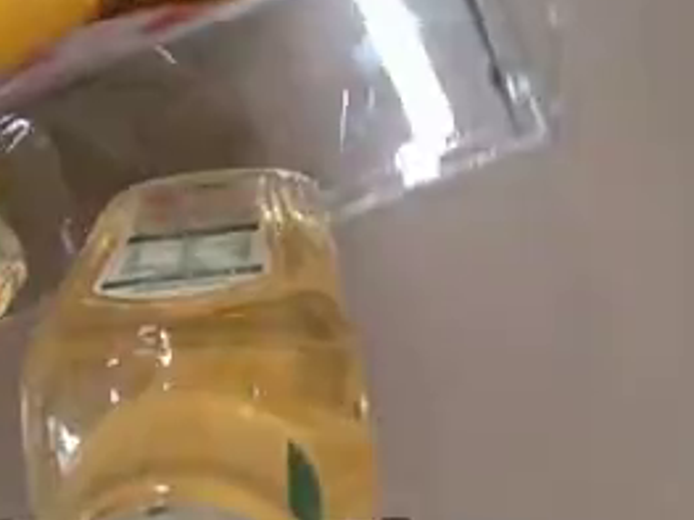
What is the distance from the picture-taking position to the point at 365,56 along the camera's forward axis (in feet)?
1.13

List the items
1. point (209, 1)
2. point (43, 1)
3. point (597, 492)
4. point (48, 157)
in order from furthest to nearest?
point (597, 492)
point (48, 157)
point (209, 1)
point (43, 1)

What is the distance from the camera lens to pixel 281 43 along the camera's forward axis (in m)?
0.34

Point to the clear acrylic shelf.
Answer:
(428, 101)

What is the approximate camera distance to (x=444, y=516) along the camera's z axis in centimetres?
39.4

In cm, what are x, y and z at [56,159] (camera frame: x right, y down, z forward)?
(-10.0, -3.5, 34.5)

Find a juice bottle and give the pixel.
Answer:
(193, 362)

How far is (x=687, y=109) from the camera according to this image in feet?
1.18

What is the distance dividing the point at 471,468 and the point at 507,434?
1.9 centimetres

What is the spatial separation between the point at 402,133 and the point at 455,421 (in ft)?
0.36

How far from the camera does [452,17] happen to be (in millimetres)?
344

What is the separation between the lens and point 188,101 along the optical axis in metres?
0.34

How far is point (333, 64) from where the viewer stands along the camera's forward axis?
1.131 feet

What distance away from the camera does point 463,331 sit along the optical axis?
14.74 inches

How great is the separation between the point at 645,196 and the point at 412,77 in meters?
0.09

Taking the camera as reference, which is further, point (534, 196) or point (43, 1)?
point (534, 196)

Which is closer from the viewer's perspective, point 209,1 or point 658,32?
point 209,1

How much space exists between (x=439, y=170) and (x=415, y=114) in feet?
0.07

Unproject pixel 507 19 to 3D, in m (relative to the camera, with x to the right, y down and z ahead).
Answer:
(0.053, -0.081, 0.346)
